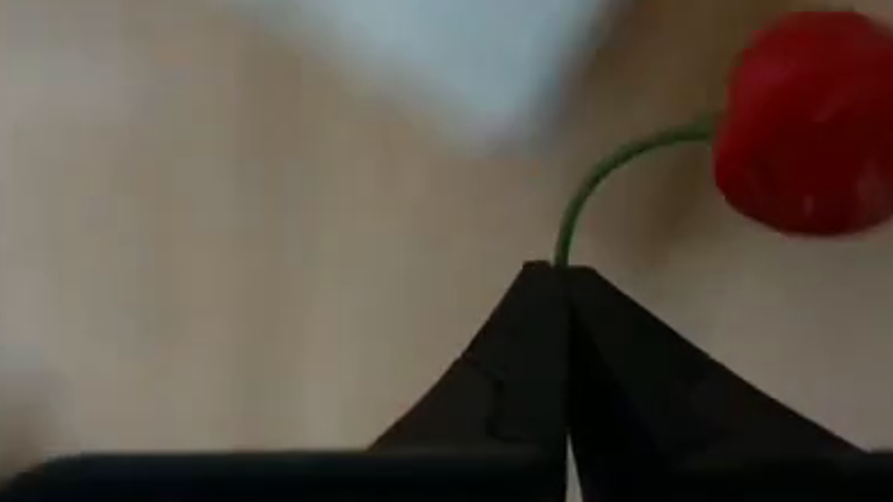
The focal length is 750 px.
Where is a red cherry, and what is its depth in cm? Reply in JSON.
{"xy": [836, 137], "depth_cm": 8.6}
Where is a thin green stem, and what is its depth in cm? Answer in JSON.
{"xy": [698, 132], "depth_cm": 10.0}
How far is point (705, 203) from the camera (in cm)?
10.5
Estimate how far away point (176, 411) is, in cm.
16.7
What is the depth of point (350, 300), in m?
0.136
